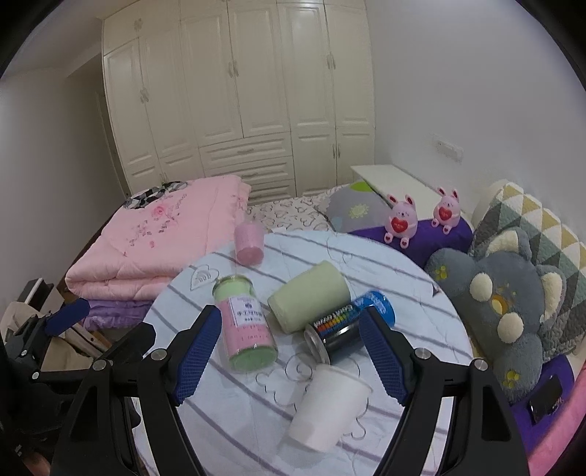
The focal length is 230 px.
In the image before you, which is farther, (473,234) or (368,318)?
(473,234)

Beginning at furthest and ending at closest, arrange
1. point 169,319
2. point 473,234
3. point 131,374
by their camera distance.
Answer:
point 473,234
point 169,319
point 131,374

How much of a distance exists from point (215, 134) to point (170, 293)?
1648mm

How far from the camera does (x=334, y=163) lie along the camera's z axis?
75.32 inches

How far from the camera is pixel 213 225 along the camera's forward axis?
3.213 feet

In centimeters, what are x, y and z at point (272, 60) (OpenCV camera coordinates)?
(-13.7, -149.6, 130.2)

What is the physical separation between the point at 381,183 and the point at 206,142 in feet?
4.604

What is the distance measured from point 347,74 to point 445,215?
5.063 ft

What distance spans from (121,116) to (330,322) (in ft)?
7.361

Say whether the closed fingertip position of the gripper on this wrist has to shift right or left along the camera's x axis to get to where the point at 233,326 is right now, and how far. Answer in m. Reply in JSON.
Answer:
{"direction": "left", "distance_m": 0.070}

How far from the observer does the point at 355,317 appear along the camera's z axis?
0.258m

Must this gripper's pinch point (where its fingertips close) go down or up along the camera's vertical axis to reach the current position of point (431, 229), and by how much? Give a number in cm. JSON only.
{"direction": "up", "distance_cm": 11.6}

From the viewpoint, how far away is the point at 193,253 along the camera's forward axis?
815 millimetres

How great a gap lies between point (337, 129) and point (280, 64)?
29.31 inches

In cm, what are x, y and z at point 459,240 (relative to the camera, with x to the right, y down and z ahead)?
(64.3, -4.4, 68.0)

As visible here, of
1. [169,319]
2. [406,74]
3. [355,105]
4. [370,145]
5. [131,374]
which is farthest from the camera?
[370,145]

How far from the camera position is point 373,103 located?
5.235 feet

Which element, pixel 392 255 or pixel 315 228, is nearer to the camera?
pixel 392 255

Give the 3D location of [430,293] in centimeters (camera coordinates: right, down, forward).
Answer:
(24.7, 7.4, 33.5)

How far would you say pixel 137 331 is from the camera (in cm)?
11.1

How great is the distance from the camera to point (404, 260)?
411 millimetres

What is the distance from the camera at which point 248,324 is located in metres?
0.262

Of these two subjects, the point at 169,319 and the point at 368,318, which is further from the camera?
the point at 169,319

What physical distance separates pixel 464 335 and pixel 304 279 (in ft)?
0.909

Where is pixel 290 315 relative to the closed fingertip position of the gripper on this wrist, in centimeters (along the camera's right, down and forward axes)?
(0.0, 4.7, 15.9)

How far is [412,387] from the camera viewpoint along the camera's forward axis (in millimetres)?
61

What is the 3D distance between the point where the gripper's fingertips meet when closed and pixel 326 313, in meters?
0.177
